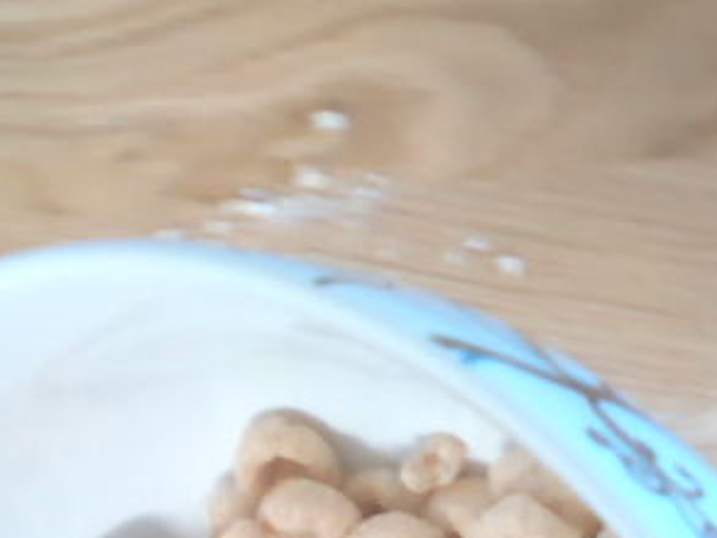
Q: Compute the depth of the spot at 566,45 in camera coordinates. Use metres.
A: The camera is 0.298 m from the spot at 566,45.
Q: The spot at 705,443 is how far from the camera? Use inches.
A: Depth: 11.3 in.
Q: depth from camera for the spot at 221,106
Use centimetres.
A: Roughly 30.9 cm.
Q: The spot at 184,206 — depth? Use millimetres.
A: That's 308 mm.
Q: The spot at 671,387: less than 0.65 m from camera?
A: Yes
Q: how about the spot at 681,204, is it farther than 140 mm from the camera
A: Yes
